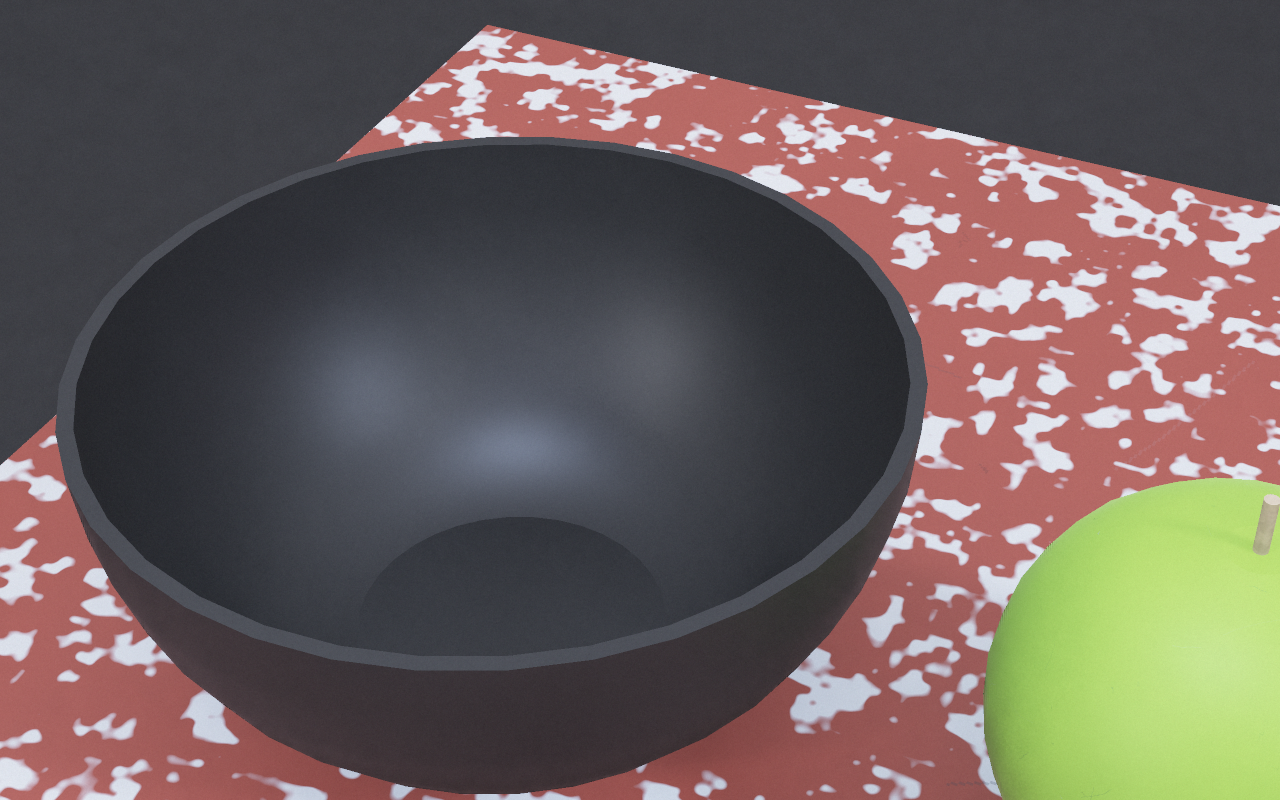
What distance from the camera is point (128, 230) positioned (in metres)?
2.217

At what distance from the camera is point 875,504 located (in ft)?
1.120

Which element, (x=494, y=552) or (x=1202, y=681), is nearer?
(x=1202, y=681)

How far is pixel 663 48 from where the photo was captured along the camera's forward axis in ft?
8.231

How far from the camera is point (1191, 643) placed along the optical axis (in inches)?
12.42

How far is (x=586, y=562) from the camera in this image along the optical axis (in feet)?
1.390

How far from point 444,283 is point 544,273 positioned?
0.021m

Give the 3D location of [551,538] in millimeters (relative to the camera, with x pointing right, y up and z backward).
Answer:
(-18, -28, -429)

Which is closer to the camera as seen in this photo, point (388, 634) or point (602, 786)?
point (602, 786)

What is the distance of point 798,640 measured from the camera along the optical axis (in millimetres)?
341

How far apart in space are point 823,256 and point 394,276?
91 millimetres

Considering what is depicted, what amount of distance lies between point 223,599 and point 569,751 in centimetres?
9.4

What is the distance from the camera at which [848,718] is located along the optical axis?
39.5 cm

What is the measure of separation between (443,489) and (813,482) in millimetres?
80

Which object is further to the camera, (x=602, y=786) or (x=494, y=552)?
(x=494, y=552)

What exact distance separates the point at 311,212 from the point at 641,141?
5.96 inches

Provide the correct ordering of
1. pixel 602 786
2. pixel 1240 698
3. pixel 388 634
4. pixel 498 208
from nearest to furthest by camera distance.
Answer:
pixel 1240 698 → pixel 602 786 → pixel 388 634 → pixel 498 208

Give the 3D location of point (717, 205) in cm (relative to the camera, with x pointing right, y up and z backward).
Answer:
(1.5, 3.9, -42.2)

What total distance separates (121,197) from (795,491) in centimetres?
196.0

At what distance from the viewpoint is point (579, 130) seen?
56.1 centimetres

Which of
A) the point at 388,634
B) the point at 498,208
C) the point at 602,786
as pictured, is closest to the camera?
the point at 602,786

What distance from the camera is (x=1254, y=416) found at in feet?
1.523

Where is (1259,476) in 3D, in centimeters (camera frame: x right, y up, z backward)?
(13.1, -1.6, -44.8)
